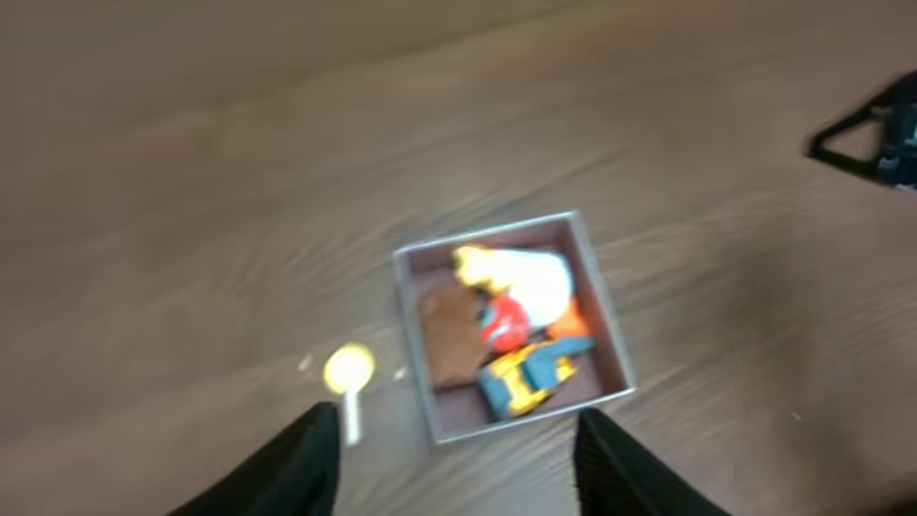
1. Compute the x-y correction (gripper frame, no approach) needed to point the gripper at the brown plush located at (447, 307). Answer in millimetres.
left: 14 millimetres and down: 174 millimetres
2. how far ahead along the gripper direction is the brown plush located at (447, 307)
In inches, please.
12.7 inches
